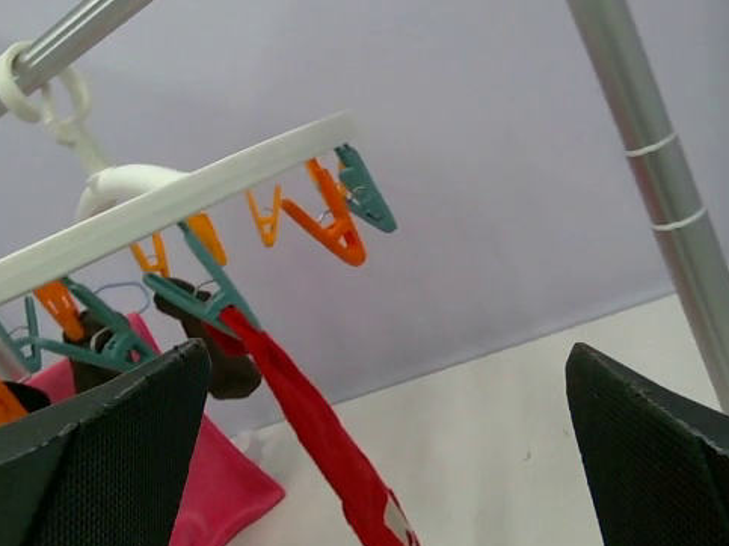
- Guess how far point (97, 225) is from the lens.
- ~25.2 centimetres.
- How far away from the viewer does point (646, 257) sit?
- ~66.5 centimetres.
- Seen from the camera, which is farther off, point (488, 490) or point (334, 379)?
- Point (334, 379).
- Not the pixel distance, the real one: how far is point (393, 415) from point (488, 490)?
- ~20.0 centimetres.
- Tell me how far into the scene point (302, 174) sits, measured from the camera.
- ~70.2 centimetres.
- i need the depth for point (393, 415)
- ~69.8 centimetres.
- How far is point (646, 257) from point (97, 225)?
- ~60.2 centimetres.
